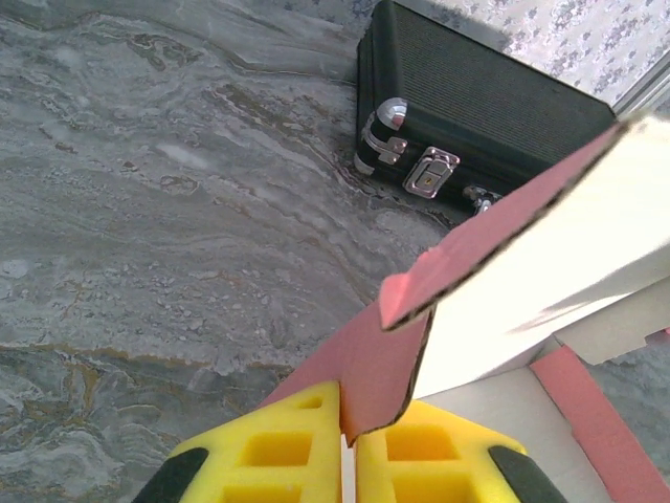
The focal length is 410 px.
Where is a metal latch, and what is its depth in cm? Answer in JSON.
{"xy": [433, 168], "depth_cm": 29.0}
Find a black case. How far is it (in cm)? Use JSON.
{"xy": [456, 114], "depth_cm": 29.7}
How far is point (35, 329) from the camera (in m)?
0.171
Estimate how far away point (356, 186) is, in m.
0.310
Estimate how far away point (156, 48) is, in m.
0.318
